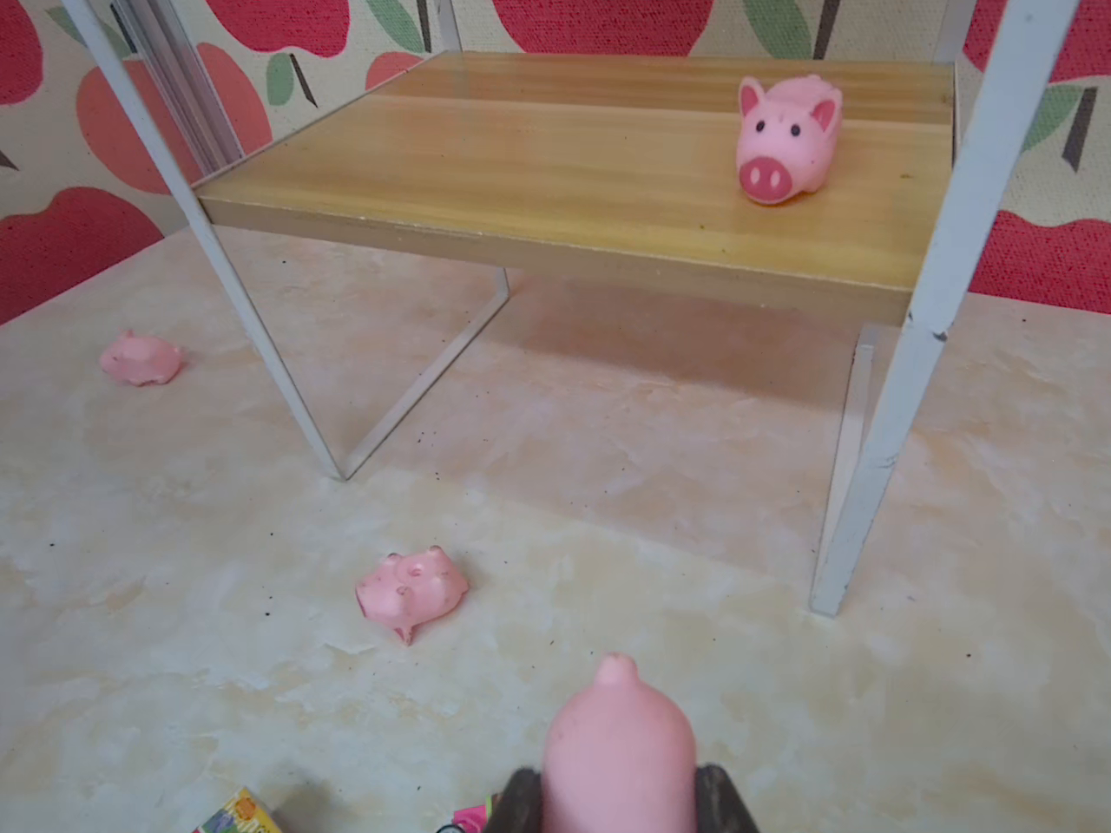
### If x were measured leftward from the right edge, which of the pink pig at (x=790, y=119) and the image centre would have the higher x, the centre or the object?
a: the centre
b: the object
a

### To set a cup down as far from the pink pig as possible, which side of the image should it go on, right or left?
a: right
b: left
b

